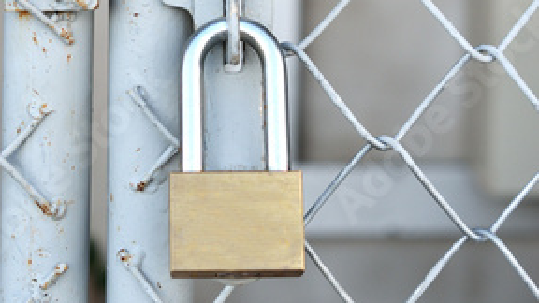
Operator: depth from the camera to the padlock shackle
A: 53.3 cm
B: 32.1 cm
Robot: A
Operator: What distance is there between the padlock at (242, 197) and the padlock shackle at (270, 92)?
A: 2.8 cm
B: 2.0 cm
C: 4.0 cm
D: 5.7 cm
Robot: C
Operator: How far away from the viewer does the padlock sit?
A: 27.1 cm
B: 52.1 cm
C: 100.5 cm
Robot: B
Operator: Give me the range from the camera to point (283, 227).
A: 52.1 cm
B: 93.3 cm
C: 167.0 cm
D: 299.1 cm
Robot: A
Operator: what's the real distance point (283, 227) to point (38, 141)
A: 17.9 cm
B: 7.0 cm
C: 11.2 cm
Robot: C
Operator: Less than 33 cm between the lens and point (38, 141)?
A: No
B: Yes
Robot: A
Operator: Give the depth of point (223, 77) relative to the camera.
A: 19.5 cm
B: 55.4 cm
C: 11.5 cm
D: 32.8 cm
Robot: B
